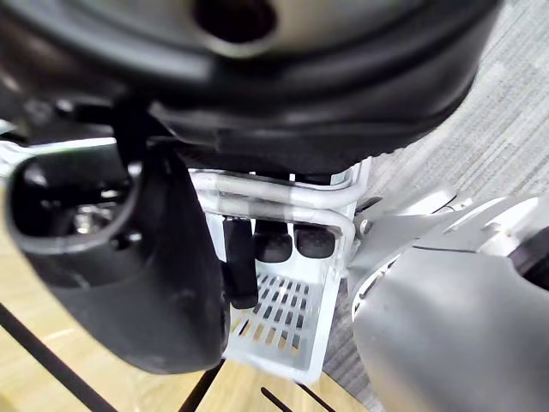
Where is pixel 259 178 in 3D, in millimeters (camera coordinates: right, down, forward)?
(-7, -11, 92)

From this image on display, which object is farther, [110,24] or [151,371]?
[151,371]

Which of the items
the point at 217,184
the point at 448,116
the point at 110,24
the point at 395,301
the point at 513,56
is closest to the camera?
the point at 110,24

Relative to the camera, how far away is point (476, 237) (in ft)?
0.426

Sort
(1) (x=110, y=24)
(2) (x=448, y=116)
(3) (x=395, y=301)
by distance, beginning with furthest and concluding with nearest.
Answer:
(3) (x=395, y=301), (2) (x=448, y=116), (1) (x=110, y=24)

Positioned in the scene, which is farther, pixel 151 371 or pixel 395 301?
pixel 395 301

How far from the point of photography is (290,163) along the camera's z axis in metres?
0.071

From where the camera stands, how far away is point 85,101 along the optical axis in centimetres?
4.6

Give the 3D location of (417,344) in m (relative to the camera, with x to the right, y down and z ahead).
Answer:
(0.057, 0.056, 0.107)

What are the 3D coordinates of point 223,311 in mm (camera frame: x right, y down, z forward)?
(-18, 33, 83)

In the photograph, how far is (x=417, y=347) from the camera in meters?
0.106

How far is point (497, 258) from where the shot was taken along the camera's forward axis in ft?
0.366

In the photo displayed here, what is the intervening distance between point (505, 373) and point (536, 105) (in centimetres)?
74.7

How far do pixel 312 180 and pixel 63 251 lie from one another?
7.7 cm

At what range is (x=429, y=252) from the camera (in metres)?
0.137

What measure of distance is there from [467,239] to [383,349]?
6.9 cm

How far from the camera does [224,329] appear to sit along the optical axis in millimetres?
83

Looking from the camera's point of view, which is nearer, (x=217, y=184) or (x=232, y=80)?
(x=232, y=80)

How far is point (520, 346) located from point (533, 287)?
2.7cm

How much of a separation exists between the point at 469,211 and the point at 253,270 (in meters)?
0.129

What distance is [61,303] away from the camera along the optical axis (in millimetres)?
51

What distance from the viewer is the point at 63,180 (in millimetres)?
48

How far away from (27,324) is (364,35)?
0.310 m
